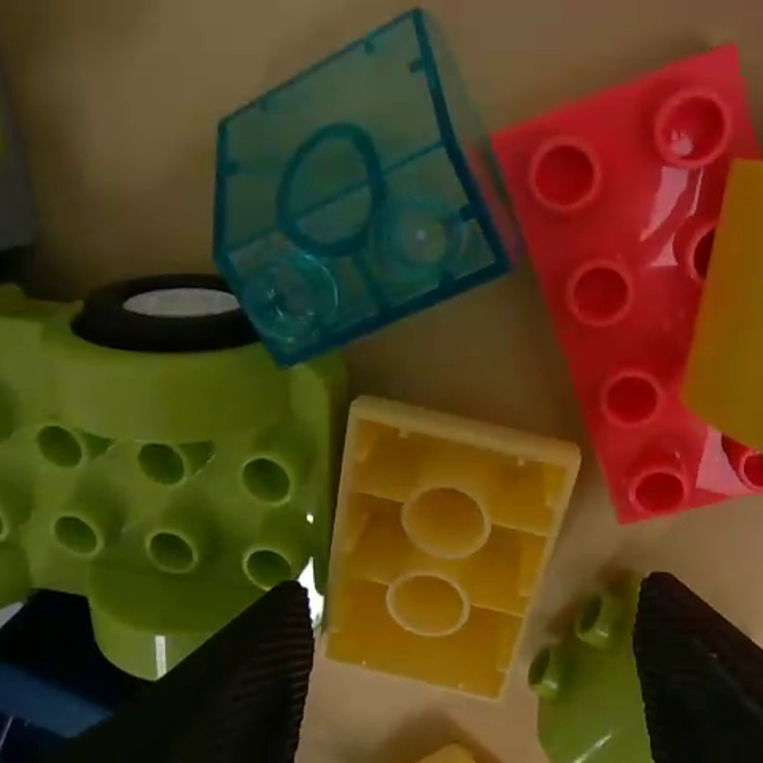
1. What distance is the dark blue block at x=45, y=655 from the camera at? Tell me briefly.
Close to 9.9 cm.
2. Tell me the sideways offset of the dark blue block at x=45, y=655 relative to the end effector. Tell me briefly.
Looks like 6.9 cm left.
